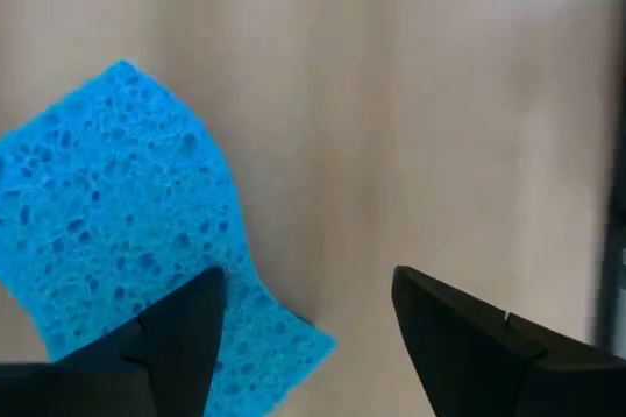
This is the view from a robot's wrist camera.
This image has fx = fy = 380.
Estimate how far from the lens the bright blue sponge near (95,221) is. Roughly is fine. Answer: 10 centimetres
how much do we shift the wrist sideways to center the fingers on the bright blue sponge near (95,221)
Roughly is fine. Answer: Left 6 centimetres
